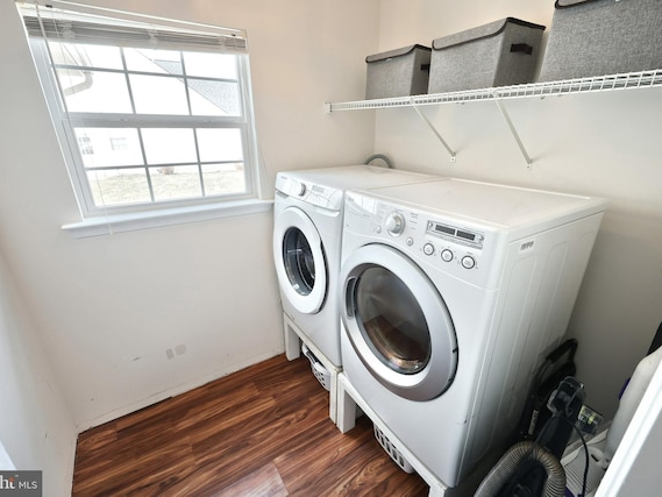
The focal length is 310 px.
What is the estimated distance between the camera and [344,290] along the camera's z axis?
118 cm

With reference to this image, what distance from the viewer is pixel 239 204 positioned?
163cm

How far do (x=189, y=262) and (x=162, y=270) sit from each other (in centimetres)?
13

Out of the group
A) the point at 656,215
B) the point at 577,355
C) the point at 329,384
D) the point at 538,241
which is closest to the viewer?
the point at 538,241

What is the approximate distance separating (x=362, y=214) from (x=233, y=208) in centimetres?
84

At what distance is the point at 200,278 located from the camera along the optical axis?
65.4 inches

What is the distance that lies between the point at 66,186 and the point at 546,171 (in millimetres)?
1953

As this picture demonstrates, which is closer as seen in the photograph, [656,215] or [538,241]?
[538,241]

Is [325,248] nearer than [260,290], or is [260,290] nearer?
[325,248]

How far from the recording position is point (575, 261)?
39.5 inches

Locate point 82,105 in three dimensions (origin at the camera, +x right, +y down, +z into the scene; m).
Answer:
(-1.01, -0.58, 1.26)

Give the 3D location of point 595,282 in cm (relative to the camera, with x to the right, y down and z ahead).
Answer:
(102, 13, 118)

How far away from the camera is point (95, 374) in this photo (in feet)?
4.98

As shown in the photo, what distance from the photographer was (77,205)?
1300mm

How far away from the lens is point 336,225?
1.20 m

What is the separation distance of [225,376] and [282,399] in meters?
0.41

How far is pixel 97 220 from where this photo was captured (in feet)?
4.42

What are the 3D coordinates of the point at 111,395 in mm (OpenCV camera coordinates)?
(-1126, 752, 1590)

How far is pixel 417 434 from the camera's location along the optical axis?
105 cm

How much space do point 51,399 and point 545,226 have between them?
6.46 feet

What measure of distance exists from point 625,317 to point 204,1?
2.10 meters

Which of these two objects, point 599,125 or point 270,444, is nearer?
point 599,125

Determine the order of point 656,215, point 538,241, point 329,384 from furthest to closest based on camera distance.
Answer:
point 329,384
point 656,215
point 538,241
